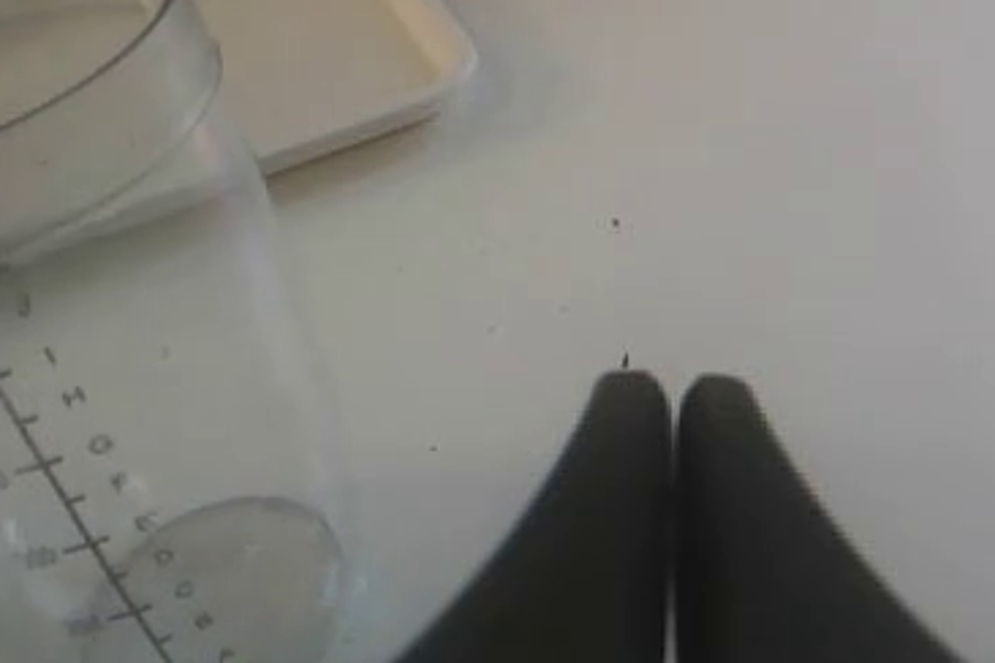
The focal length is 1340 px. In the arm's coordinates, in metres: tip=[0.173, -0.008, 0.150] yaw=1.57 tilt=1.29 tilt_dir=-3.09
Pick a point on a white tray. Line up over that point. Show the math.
White tray: at (335, 33)
Spot straight below the gripper: below the picture
Offset right in the picture ≈ -0.149 m
Offset up in the picture ≈ 0.369 m
Picture right, in the arm's axes = (cos(yaw), sin(yaw)) = (cos(1.57), sin(1.57)) = (0.001, 1.000)
Picture up, in the arm's axes = (-sin(yaw), cos(yaw)) = (-1.000, 0.001)
Move = offset right × picture right + offset up × picture up = -0.149 × (0.001, 1.000) + 0.369 × (-1.000, 0.001) = (-0.369, -0.149) m
New position = tip + move = (0.173, -0.008) + (-0.369, -0.149) = (-0.196, -0.157) m
Distance to move = √((-0.369)² + (-0.149)²) = 0.398 m
Lined up to begin with (within 0.02 m)? 0.398 ≥ 0.02, so no
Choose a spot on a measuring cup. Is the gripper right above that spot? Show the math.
Measuring cup: at (50, 360)
Spot straight below the gripper: below the picture
Offset right in the picture ≈ -0.103 m
Offset up in the picture ≈ 0.074 m
Picture right, in the arm's axes = (cos(yaw), sin(yaw)) = (cos(1.57), sin(1.57)) = (0.001, 1.000)
Picture up, in the arm's axes = (-sin(yaw), cos(yaw)) = (-1.000, 0.001)
Move = offset right × picture right + offset up × picture up = -0.103 × (0.001, 1.000) + 0.074 × (-1.000, 0.001) = (-0.074, -0.103) m
New position = tip + move = (0.173, -0.008) + (-0.074, -0.103) = (0.099, -0.111) m
Distance to move = √((-0.074)² + (-0.103)²) = 0.127 m
Lined up (within 0.02 m)? 0.127 ≥ 0.02, so no
